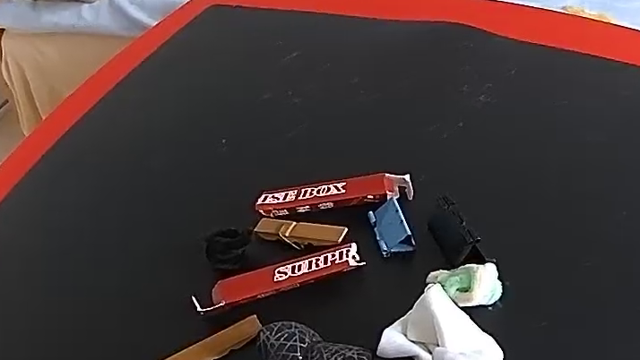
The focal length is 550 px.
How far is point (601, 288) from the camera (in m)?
0.293
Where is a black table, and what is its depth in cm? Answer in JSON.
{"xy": [625, 123], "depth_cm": 39.1}
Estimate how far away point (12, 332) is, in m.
0.283
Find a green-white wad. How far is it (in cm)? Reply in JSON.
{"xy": [470, 283], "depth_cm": 28.0}
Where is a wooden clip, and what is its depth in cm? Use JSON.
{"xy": [302, 232], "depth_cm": 31.5}
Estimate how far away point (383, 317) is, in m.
0.288
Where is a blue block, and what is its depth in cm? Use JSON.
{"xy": [394, 227], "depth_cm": 31.5}
